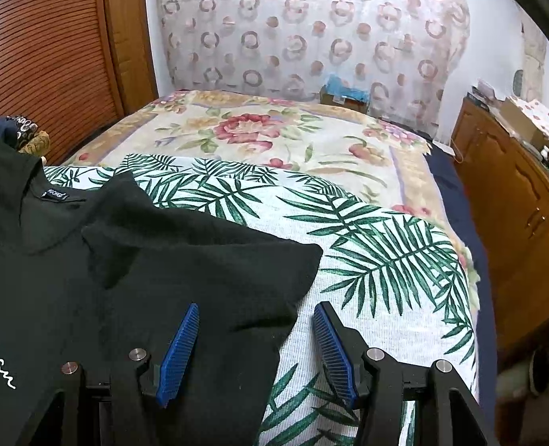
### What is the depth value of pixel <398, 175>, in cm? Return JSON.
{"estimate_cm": 70.8}

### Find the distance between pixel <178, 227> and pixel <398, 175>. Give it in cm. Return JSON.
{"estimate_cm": 74.0}

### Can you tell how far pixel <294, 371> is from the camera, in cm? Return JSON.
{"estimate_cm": 9.4}

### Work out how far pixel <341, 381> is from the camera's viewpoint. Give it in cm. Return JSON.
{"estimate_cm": 6.6}

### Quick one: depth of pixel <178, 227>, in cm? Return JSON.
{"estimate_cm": 13.4}

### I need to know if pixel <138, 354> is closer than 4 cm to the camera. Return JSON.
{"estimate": false}

